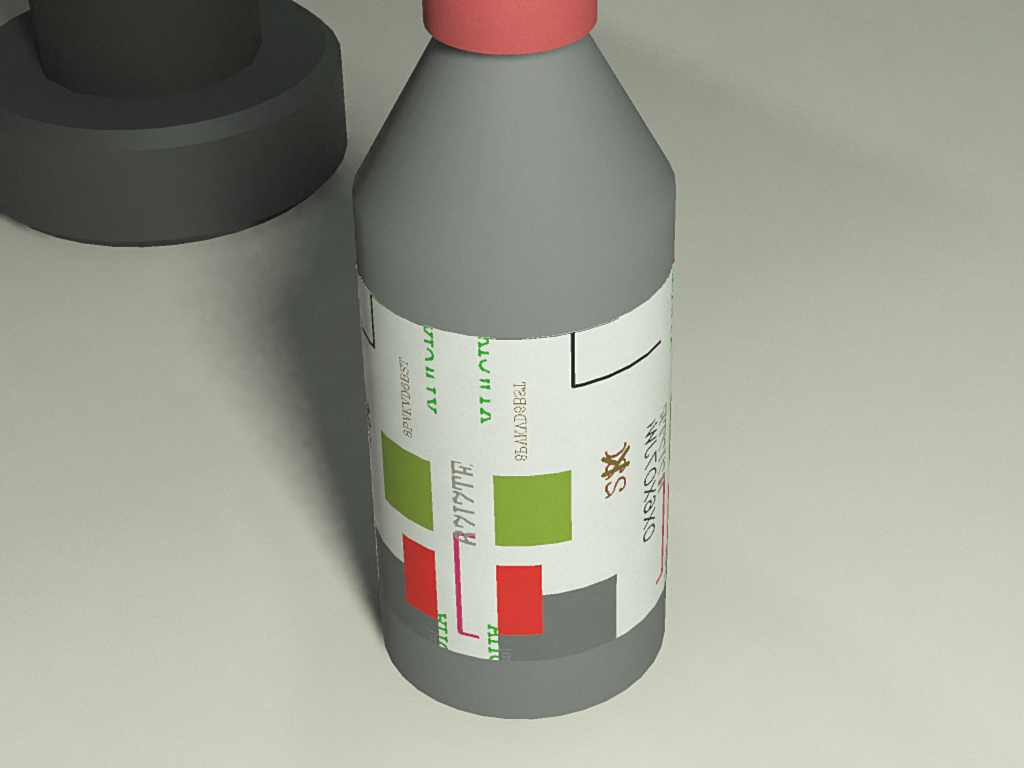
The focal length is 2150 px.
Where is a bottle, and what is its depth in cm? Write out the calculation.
Pixel: (517, 364)
Endpoints: (363, 359), (671, 359)
Size in pixels = 671 - 363 = 308 px
Real size ≈ 5.7 cm
Distance = focal length × real size / size in pixels = 2150 × 5.7 / 308 = 39.8 cm
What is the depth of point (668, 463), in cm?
41.6
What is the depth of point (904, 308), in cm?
54.4
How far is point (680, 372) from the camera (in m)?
0.52
